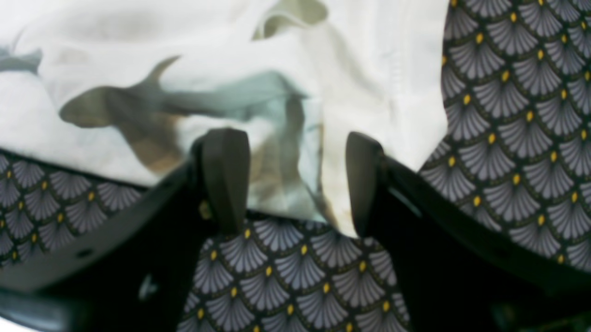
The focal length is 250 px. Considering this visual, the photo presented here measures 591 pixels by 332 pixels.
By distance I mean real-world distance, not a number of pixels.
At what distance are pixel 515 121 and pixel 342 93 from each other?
111 mm

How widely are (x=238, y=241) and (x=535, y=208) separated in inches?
7.46

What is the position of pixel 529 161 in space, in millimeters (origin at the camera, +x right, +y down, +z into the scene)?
(147, -3, 157)

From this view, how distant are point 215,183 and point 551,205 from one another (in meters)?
0.200

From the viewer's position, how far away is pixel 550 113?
0.158 m

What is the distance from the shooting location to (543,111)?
15.8cm

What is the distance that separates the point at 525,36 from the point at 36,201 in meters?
0.354

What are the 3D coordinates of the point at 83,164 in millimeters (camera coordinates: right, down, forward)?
(-149, -1, 175)

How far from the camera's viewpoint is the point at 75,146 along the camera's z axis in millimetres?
175

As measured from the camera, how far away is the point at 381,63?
0.524 ft

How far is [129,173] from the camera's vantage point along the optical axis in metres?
0.167

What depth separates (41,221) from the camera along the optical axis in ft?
0.591

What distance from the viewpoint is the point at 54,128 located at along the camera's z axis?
0.582ft

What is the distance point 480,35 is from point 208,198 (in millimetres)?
193

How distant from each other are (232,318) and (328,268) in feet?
0.237

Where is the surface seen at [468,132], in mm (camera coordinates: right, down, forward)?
(110, -22, 160)

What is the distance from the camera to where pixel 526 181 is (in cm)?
15.7

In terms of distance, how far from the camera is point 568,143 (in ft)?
0.513
